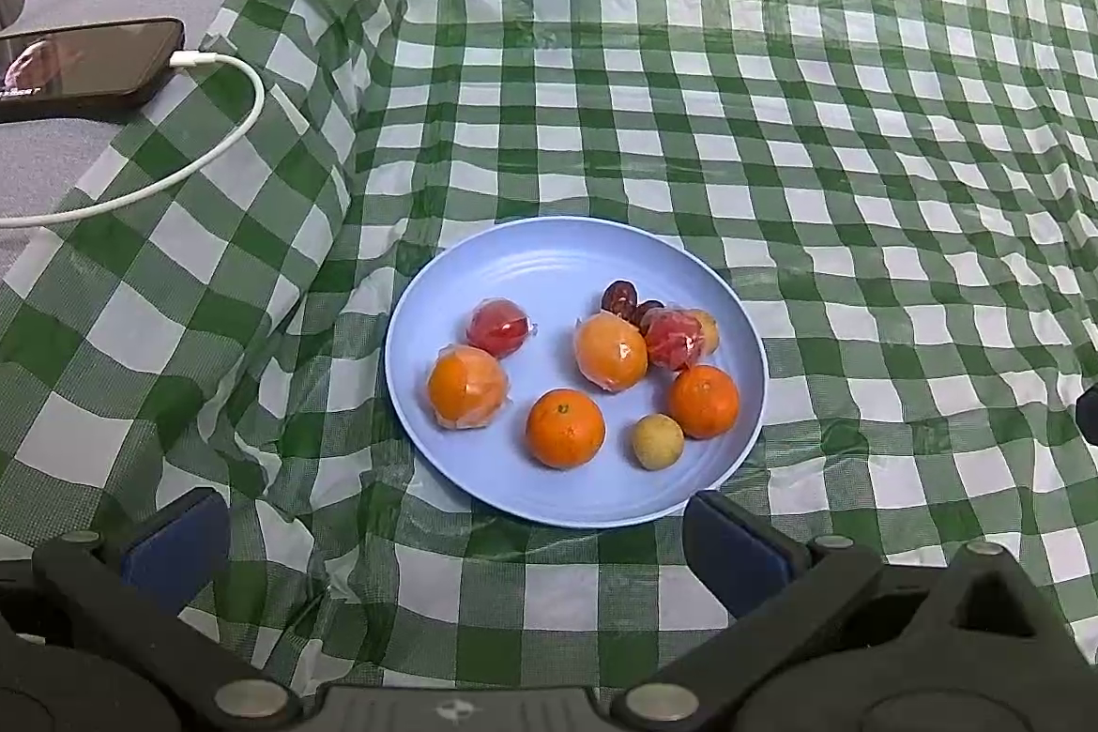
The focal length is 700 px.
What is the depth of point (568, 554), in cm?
30.4
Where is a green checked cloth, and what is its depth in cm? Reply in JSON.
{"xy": [854, 2], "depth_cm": 55.2}
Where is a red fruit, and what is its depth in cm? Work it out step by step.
Location: (499, 328)
Edge pixels: (472, 314), (525, 339)
Size in the image = √((525 - 472)² + (339 - 314)²) = 59 px
True size ≈ 3.1 cm
Depth = focal length · true size / size in the image = 700 · 3.1 / 59 = 36.8 cm
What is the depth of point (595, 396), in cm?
35.6
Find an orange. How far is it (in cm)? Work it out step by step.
Location: (567, 430)
Edge pixels: (565, 388), (565, 468)
Size in the image = 468 - 388 = 80 px
True size ≈ 3.8 cm
Depth = focal length · true size / size in the image = 700 · 3.8 / 80 = 33.2 cm
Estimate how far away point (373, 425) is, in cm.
34.2
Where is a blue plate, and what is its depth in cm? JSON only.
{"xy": [556, 265], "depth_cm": 41.1}
